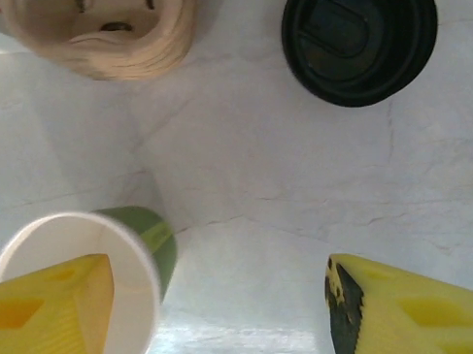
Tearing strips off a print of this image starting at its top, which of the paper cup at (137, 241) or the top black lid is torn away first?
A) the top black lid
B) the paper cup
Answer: A
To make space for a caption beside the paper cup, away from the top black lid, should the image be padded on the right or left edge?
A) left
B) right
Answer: A
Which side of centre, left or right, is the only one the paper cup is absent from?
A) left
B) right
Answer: B
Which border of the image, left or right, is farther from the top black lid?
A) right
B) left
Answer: B
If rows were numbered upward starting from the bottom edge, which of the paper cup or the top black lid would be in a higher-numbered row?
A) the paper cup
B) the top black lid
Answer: B
